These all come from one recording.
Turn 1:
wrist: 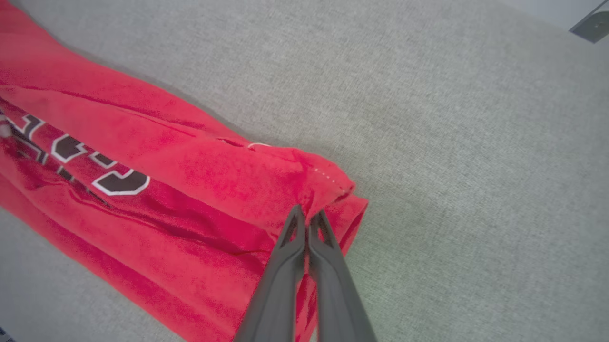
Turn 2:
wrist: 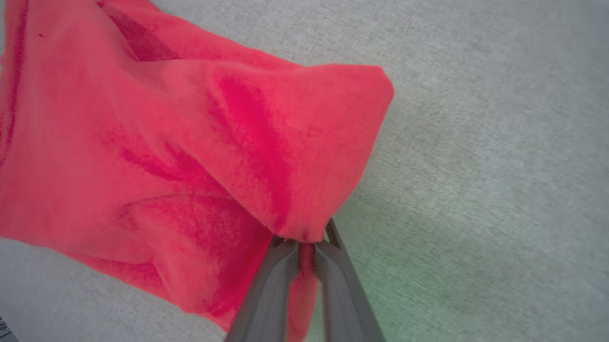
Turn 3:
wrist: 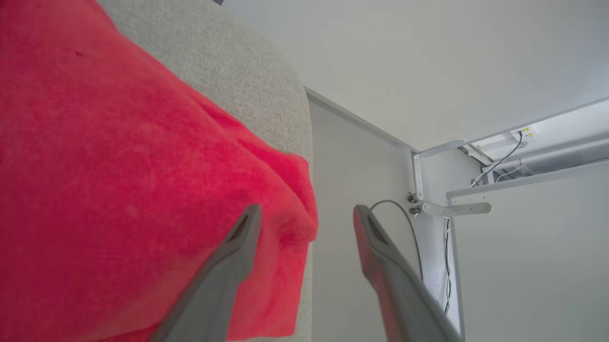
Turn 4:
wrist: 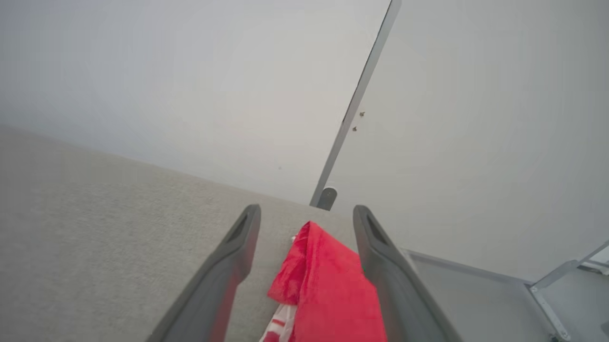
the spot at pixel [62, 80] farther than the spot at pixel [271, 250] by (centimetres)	14.3
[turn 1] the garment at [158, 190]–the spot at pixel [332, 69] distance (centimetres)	15.5
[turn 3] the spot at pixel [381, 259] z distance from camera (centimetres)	7.6
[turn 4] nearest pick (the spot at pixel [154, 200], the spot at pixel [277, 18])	spot at pixel [154, 200]
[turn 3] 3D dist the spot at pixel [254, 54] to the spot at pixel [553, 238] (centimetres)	62.6
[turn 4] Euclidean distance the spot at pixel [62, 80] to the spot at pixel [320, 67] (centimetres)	51.4
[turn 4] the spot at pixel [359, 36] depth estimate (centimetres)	42.9
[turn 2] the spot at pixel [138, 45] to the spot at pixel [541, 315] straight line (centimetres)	28.5
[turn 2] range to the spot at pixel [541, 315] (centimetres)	11.2
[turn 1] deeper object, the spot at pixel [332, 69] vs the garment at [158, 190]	spot at pixel [332, 69]
